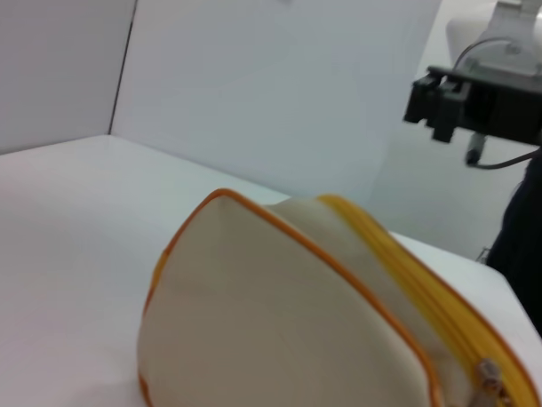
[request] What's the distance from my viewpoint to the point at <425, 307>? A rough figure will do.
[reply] The camera is separated from the point at <425, 307> by 23 cm.
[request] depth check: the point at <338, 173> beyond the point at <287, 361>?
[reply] yes
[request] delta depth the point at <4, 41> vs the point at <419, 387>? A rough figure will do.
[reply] The point at <4, 41> is more remote from the camera than the point at <419, 387> by 35 cm.
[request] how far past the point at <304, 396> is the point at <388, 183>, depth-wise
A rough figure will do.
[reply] The point at <388, 183> sits deeper in the scene than the point at <304, 396>, by 152 cm.
